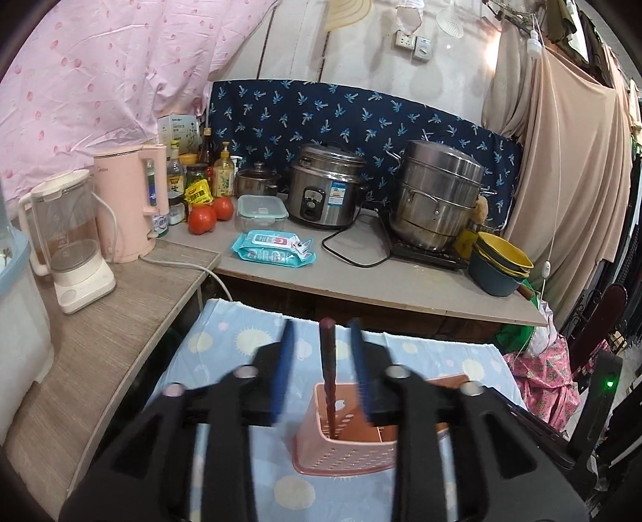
Any idea how wide the rice cooker at (325, 193) is? Use millimeters. Answer: 249
The pink kettle at (133, 201) or the wipes pack at (273, 249), farther from camera? Answer: wipes pack
Between the rice cooker at (325, 193) and the pink perforated utensil basket at (345, 454), which is nearer the lens? Answer: pink perforated utensil basket
Which is nearest the camera out of the steel steamer pot at (437, 201) and the blue patterned tablecloth at (225, 353)? Answer: blue patterned tablecloth
